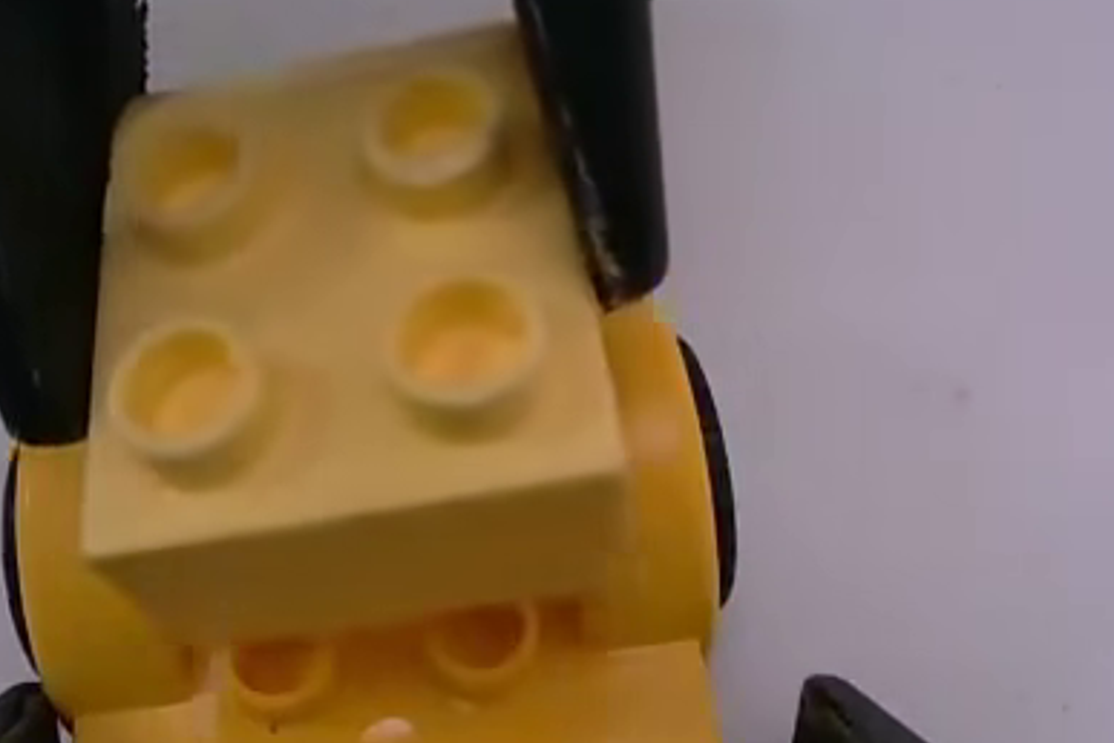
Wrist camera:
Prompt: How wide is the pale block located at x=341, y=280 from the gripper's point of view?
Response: 3.2 cm

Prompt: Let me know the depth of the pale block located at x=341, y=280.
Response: 7.7 cm

